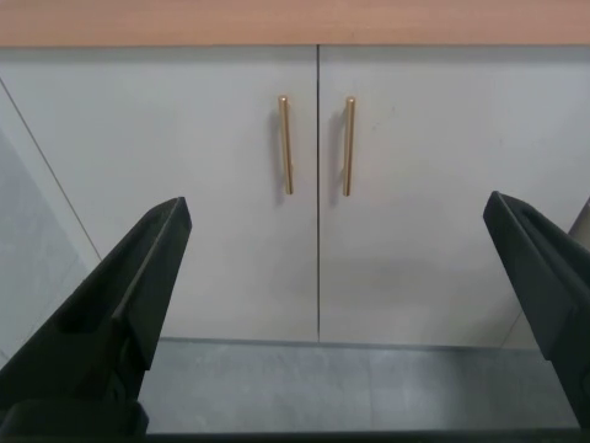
the spot at pixel [306, 163] depth estimate: 55 centimetres
depth reading for the spot at pixel [384, 192]: 58 centimetres
estimated depth of the cabinet doors at [316, 148]: 54 centimetres
